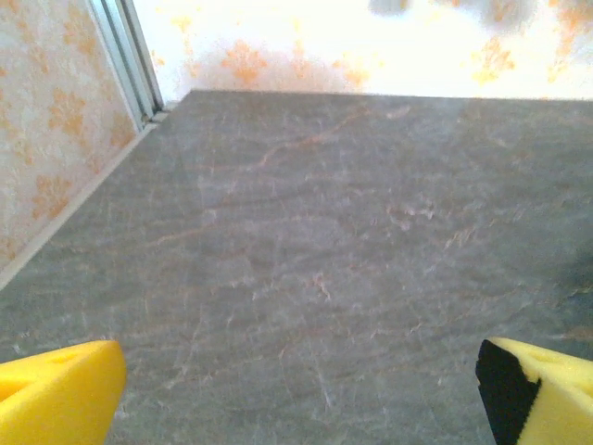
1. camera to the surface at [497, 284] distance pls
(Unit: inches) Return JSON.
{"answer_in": 9.2}
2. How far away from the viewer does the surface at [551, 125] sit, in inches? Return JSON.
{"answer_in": 14.6}
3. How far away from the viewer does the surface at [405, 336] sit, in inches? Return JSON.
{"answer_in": 8.3}
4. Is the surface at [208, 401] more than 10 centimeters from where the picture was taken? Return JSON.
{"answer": true}
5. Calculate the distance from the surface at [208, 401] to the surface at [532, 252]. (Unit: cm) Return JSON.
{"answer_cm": 23.2}
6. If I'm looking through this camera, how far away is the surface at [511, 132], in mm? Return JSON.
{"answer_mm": 366}
